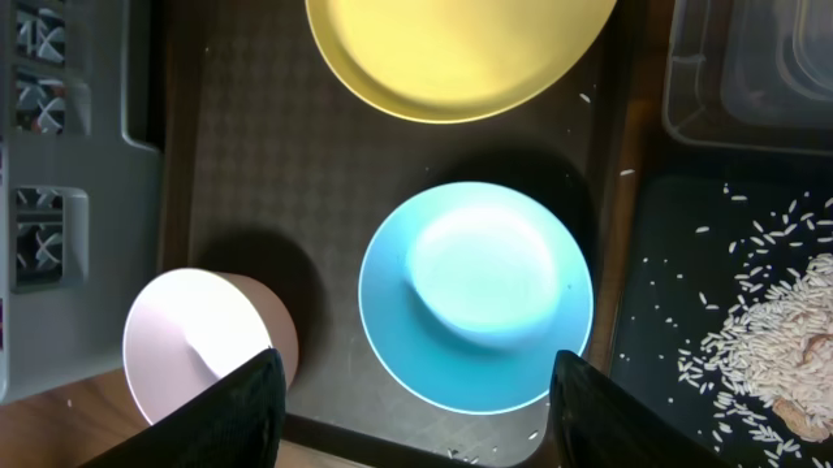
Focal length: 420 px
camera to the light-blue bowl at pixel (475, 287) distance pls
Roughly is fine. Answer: Depth: 26 cm.
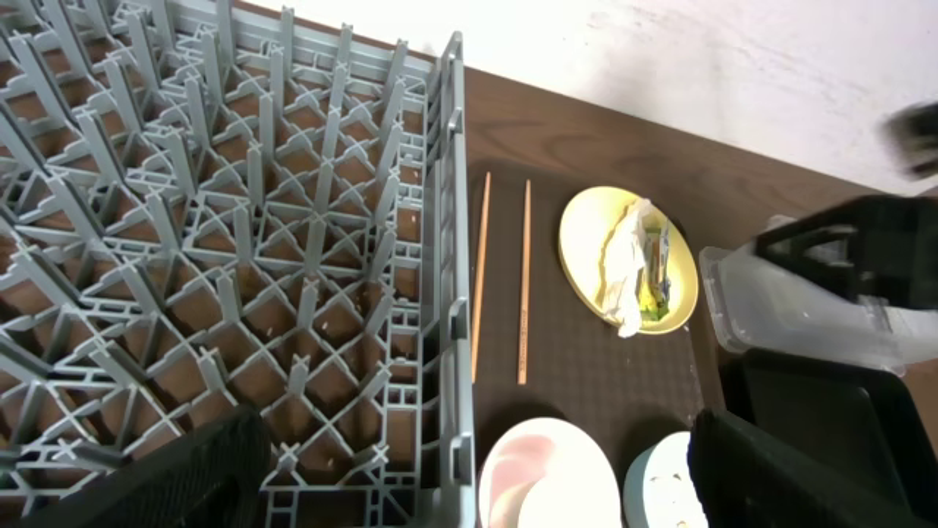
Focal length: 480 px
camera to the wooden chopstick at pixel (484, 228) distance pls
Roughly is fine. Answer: Depth: 50 cm.
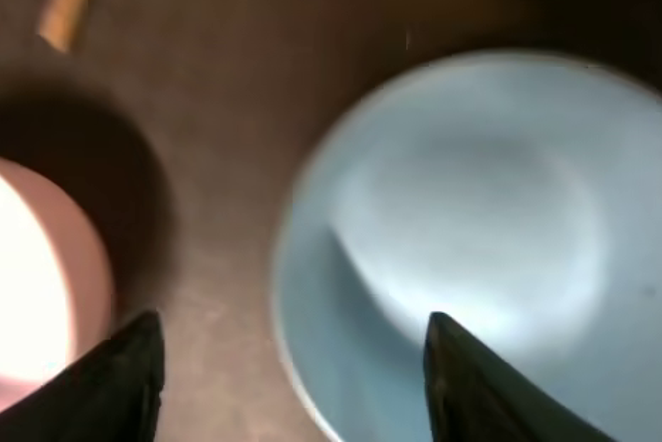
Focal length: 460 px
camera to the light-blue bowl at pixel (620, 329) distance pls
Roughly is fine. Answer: Depth: 14 cm.
